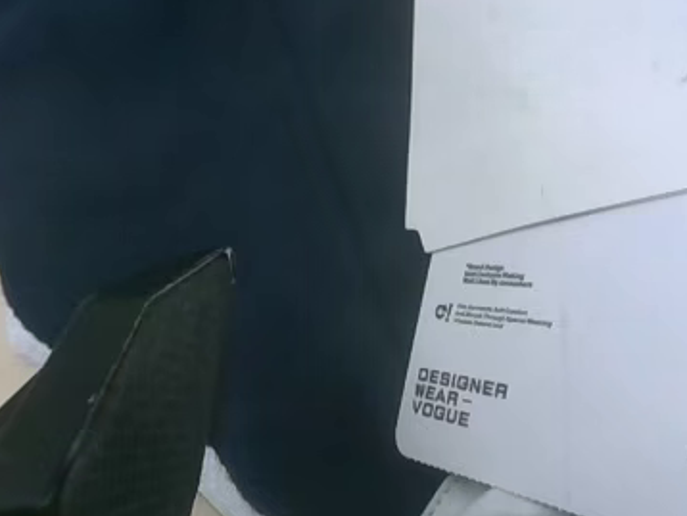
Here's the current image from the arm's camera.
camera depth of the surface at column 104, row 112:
15.4 centimeters
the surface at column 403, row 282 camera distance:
12.2 centimeters
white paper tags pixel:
column 636, row 156
